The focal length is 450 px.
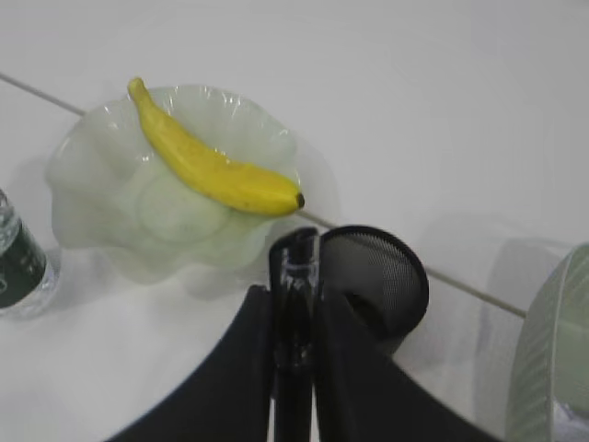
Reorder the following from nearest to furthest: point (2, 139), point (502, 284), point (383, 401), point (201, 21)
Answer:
1. point (383, 401)
2. point (502, 284)
3. point (2, 139)
4. point (201, 21)

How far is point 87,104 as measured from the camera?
1.705 ft

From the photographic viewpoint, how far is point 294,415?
0.11m

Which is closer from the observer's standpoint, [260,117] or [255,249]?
[255,249]

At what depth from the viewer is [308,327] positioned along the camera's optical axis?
0.353ft

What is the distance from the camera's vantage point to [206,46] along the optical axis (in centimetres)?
60.1

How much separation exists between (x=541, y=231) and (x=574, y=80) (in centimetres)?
27.9

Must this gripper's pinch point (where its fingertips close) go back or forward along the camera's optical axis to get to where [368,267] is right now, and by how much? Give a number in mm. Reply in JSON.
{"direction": "forward", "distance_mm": 227}

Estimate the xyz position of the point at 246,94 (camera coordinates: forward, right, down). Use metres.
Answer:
(0.551, -0.061, -0.133)

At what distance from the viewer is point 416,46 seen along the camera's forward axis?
63.5cm

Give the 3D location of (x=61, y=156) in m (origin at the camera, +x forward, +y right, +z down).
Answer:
(0.400, -0.207, -0.042)

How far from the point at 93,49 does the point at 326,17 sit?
321 millimetres

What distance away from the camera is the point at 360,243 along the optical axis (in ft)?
1.08

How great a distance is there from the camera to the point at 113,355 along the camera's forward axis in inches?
13.91

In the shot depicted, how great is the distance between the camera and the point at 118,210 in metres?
0.43

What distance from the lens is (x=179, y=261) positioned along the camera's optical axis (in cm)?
40.3

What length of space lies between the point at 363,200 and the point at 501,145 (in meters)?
0.19

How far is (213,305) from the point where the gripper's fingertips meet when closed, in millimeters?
278

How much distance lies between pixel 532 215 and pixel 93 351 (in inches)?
16.87

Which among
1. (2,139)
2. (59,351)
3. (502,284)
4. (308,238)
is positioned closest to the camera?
(308,238)

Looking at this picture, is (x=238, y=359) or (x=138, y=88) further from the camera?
(x=138, y=88)

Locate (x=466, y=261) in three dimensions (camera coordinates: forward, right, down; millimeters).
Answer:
(428, 160, 55)

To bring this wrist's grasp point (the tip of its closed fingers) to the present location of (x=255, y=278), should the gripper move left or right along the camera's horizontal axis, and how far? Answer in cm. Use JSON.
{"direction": "left", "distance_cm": 3.5}

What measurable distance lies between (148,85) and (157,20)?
5.29 inches

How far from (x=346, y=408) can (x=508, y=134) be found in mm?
542

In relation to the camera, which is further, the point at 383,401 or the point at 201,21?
the point at 201,21

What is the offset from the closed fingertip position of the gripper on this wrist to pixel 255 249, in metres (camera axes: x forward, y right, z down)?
(0.248, -0.032, 0.012)
